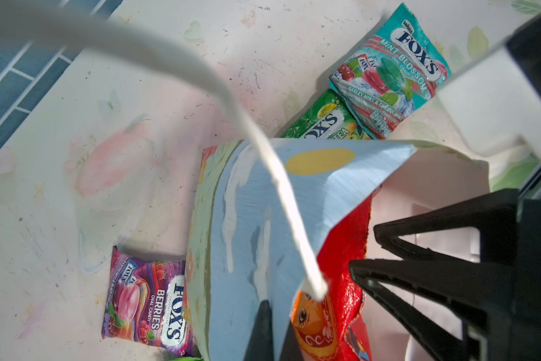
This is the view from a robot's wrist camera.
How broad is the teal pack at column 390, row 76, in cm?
15.9
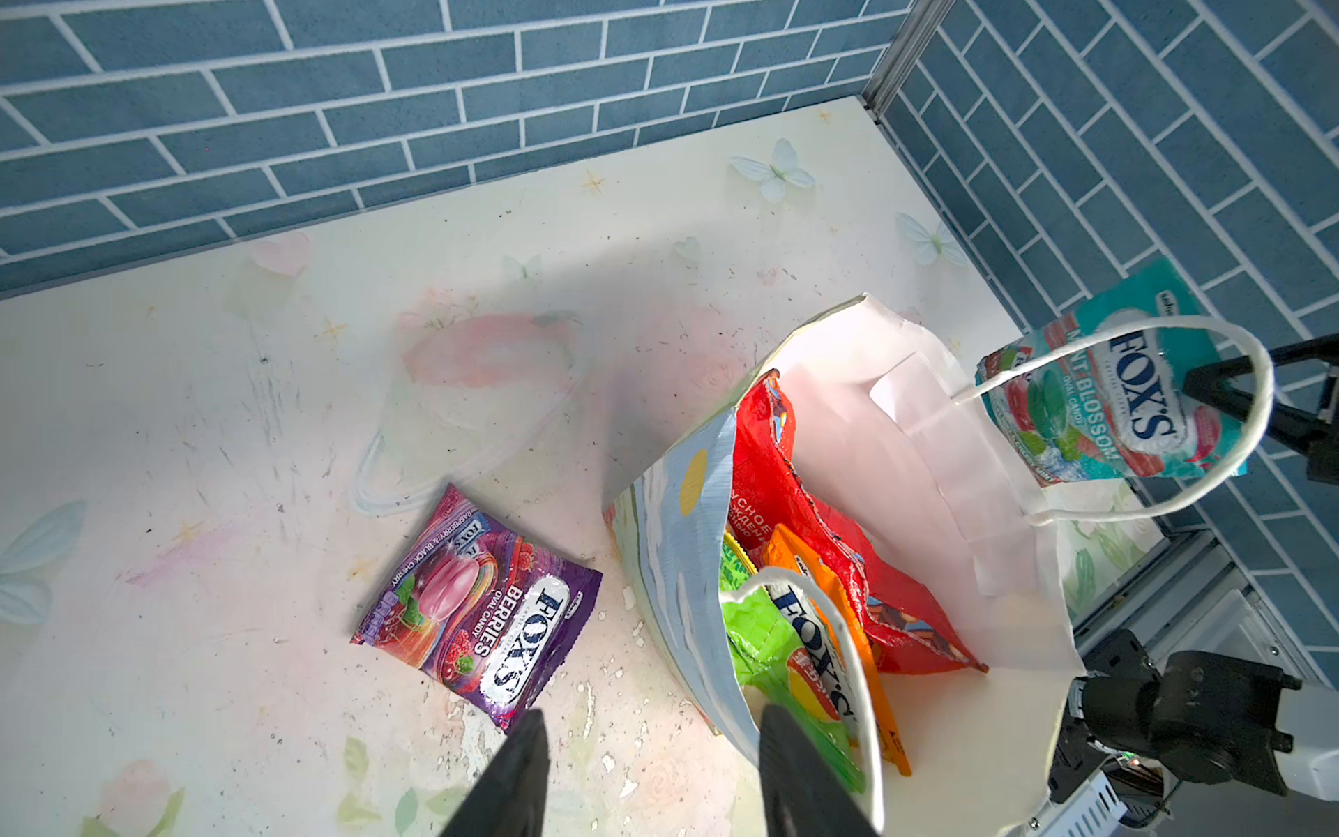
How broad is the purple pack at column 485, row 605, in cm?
15.1
